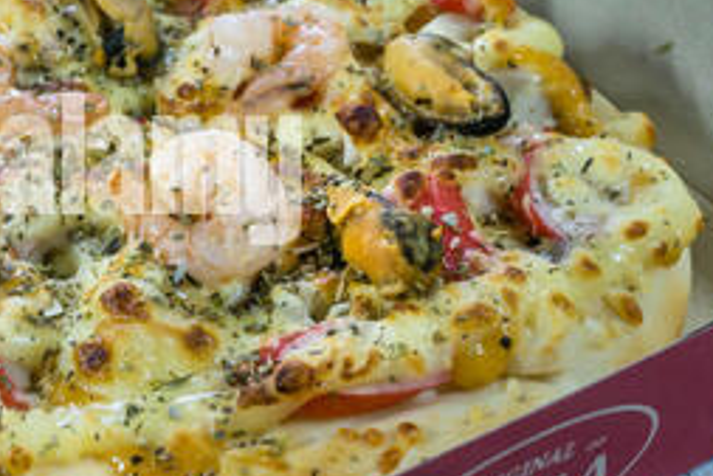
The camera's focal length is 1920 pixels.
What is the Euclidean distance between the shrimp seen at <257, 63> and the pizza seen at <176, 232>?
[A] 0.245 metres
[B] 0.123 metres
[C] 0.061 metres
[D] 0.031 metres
[C] 0.061 metres
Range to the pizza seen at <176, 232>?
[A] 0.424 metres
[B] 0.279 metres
[A] 0.424 metres
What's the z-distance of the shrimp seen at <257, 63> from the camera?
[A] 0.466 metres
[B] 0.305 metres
[A] 0.466 metres
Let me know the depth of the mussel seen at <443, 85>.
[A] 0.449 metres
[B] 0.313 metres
[A] 0.449 metres
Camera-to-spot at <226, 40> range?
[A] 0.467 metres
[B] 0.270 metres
[A] 0.467 metres
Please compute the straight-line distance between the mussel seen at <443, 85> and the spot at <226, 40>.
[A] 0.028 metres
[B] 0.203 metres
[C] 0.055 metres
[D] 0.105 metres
[C] 0.055 metres
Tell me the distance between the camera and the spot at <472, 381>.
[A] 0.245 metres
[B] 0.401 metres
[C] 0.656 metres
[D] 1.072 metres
[B] 0.401 metres
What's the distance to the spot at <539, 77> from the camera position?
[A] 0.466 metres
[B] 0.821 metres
[A] 0.466 metres
